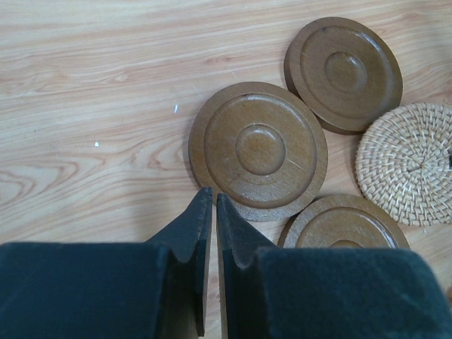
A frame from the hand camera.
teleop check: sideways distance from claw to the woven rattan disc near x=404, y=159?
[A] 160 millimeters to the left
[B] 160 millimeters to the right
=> B
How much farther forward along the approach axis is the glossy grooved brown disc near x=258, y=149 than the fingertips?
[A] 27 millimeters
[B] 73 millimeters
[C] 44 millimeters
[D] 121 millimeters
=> B
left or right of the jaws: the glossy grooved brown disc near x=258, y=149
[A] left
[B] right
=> B
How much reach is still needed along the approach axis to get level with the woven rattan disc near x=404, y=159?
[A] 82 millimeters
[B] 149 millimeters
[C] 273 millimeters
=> A
